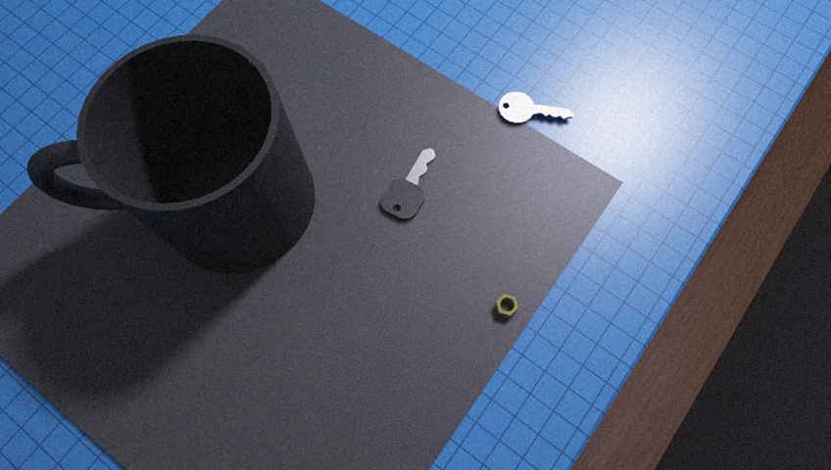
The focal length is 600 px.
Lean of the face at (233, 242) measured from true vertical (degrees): 0°
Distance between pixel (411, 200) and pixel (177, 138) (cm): 12.3 cm
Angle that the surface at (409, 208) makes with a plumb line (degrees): 90°
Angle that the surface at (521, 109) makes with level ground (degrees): 0°
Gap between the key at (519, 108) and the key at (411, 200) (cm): 4.3 cm
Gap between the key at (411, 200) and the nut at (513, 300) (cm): 6.1 cm
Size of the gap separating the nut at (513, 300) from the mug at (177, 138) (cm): 10.3 cm
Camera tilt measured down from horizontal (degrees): 70°
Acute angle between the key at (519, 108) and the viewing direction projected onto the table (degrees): 87°
